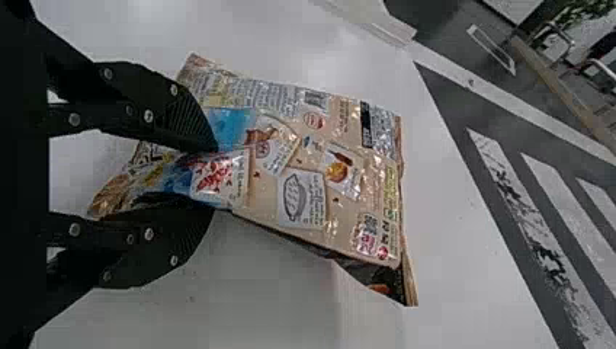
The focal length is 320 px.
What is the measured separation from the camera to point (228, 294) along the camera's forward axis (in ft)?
0.682

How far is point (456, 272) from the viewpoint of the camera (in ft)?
1.070

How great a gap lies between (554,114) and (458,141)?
3560mm

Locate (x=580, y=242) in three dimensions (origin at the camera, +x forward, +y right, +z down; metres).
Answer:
(2.384, 2.038, 0.526)

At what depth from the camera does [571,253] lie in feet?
7.217

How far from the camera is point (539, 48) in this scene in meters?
7.014

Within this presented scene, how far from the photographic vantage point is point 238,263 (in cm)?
22.4

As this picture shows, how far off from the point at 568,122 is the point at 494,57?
1548 mm

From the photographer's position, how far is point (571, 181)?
3185mm

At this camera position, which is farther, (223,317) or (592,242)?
(592,242)

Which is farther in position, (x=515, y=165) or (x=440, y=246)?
(x=515, y=165)

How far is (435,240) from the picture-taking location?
13.45 inches

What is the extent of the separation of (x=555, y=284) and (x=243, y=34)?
89.24 inches

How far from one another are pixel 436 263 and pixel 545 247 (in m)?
2.286

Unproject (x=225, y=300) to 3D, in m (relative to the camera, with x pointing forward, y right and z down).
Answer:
(0.205, -0.057, 0.083)

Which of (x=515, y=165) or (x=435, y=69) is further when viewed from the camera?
(x=435, y=69)

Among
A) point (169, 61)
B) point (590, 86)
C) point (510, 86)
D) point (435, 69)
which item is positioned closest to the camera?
point (169, 61)

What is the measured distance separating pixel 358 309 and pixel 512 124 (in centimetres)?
382.4

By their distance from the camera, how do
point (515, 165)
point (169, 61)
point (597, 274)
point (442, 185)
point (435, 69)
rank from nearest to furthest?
point (169, 61)
point (442, 185)
point (597, 274)
point (515, 165)
point (435, 69)

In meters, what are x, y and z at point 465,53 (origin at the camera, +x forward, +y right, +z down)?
(4.348, 2.117, -1.665)

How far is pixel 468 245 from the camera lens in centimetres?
36.5

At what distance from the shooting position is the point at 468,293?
1.038ft

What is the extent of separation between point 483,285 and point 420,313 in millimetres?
106
